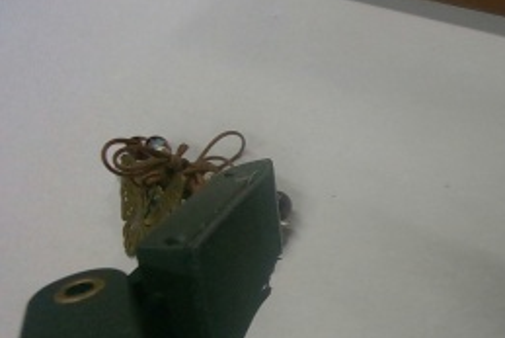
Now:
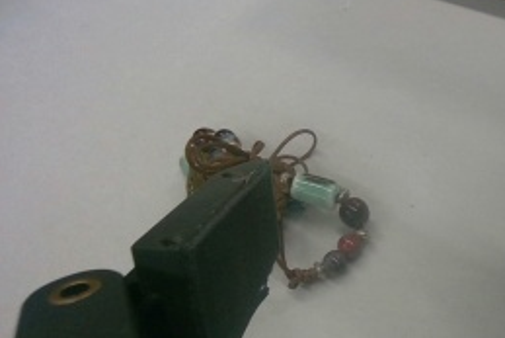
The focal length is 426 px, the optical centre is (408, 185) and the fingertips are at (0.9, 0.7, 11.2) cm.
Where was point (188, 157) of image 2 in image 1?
[116, 163]
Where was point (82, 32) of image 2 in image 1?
[20, 50]
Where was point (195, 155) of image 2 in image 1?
[127, 161]
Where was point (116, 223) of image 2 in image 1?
[55, 233]
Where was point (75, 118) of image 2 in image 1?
[13, 135]
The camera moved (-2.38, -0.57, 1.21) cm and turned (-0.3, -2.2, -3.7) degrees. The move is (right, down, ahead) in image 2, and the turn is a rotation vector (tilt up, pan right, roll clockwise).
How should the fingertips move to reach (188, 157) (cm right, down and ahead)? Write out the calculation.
Match in image 1: (116, 163)
Lens distortion: small
Without the rotation = (116, 163) rotated by (0.3, 2.2, 3.7) degrees = (141, 144)
Disparity in x = 141 - 188 = -47 px
Pixels from centre = 141 - 408 = -267 px
Depth = (focal length × move right - pixels from centre × move ahead) / disparity = (426 × (-2.38) - (-267) × 1.21) / (-47) = (-1013.88 - (-323.07)) / (-47) = -690.81 / (-47) = 14.7 cm
Right of the camera = (x - centre x) × depth / focal length = (188 - 408) × 14.7 / 426 = -7.6 cm
Down from the camera = (y - centre y) × depth / focal length = (157 - 185) × 14.7 / 426 = -1.0 cm
From the fingertips = (right, down, depth) - fingertips = (-7.6, -1.0, 14.7) - (0.9, 0.7, 11.2) = (-8.5, -1.7, 3.5) cm
Between the fingers? no
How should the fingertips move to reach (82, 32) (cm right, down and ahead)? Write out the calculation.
Match in image 1: (20, 50)
Lens distortion: small
Without the rotation = (20, 50) rotated by (0.3, 2.2, 3.7) degrees = (57, 29)
Disparity in x = 57 - 82 = -25 px
Pixels from centre = 57 - 408 = -351 px
Depth = (focal length × move right - pixels from centre × move ahead) / disparity = (426 × (-2.38) - (-351) × 1.21) / (-25) = (-1013.88 - (-424.71)) / (-25) = -589.17 / (-25) = 23.6 cm
Right of the camera ≈ -18.3 cm
Down from the camera ≈ -8.6 cm
From the fingertips = (right, down, depth) - fingertips = (-18.3, -8.6, 23.6) - (0.9, 0.7, 11.2) = (-19.2, -9.3, 12.4) cm
Between the fingers? no
